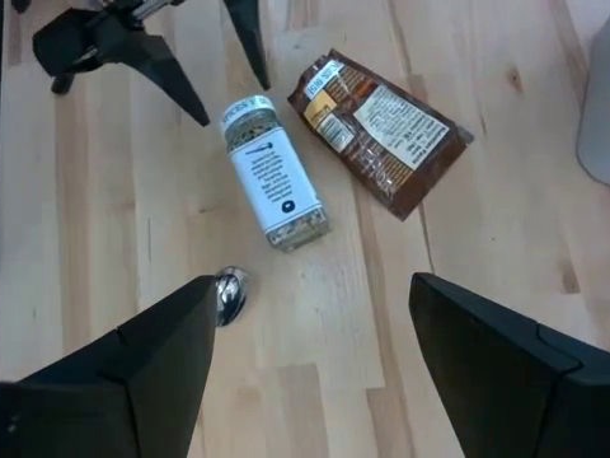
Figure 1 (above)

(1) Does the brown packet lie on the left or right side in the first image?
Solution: right
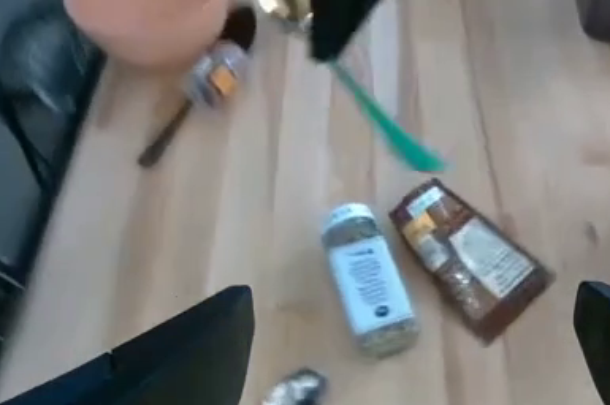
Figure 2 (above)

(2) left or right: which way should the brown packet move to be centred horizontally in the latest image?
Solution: left
